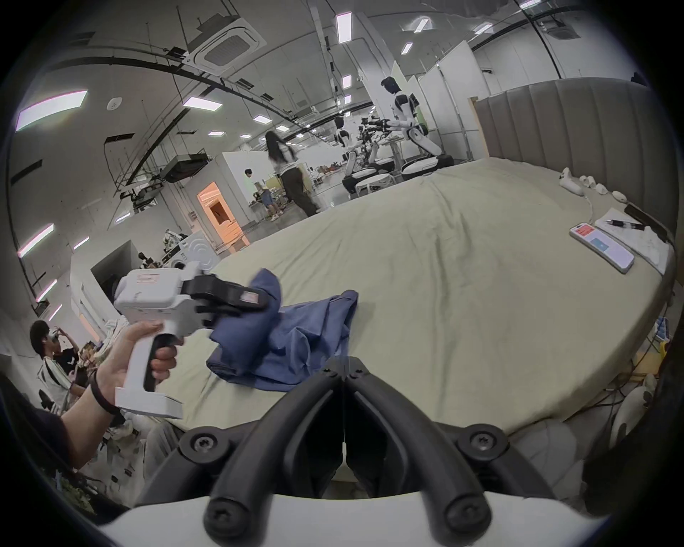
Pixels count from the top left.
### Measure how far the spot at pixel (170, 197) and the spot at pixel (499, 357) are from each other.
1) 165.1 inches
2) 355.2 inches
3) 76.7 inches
2

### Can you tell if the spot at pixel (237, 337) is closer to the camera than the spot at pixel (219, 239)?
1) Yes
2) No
1

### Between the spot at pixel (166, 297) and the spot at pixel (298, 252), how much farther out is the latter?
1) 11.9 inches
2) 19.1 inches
2

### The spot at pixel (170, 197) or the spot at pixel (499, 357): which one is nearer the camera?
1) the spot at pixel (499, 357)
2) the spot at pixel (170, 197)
1

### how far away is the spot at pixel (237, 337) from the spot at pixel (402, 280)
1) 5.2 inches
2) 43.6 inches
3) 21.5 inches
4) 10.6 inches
4

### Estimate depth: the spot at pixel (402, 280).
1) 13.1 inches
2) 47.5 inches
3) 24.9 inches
1

